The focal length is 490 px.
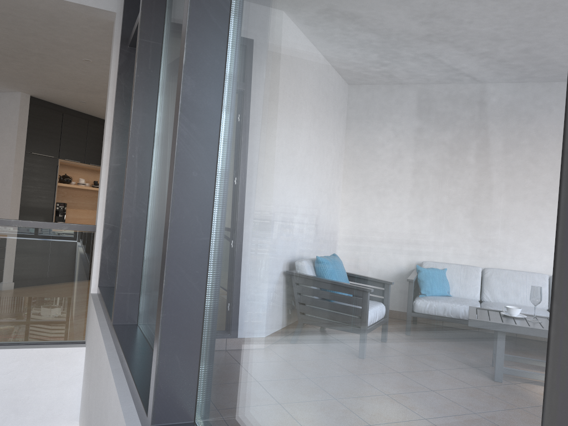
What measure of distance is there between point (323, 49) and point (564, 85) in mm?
504

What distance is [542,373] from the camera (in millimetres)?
425

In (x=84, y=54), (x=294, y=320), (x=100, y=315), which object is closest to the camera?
(x=294, y=320)

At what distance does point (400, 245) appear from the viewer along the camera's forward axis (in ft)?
2.04

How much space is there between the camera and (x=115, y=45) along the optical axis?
368 cm

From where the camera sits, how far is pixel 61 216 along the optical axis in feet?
25.3

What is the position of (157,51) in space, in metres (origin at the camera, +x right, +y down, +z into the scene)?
(-0.65, -0.84, 2.55)

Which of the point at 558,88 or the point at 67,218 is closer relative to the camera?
the point at 558,88

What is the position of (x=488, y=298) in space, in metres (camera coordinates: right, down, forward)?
(0.20, 0.08, 0.49)

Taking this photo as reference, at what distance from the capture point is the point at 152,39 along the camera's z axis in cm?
253

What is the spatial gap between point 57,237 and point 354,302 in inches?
135

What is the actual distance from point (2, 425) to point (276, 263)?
3420mm

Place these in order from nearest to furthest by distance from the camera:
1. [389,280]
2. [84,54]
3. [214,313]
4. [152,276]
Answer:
[389,280] → [214,313] → [152,276] → [84,54]

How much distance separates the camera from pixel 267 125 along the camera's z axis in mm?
1086

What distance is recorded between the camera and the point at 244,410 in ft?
3.48

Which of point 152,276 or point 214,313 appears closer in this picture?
point 214,313

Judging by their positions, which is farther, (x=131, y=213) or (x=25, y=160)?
(x=25, y=160)

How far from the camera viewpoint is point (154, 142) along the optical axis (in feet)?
8.34

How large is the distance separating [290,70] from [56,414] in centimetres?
353

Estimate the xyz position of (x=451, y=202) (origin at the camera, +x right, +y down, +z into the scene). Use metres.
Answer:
(0.19, -0.01, 0.54)

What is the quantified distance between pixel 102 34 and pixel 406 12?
13.4 ft

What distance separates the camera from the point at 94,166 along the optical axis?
8.06 metres

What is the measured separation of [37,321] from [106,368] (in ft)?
5.82
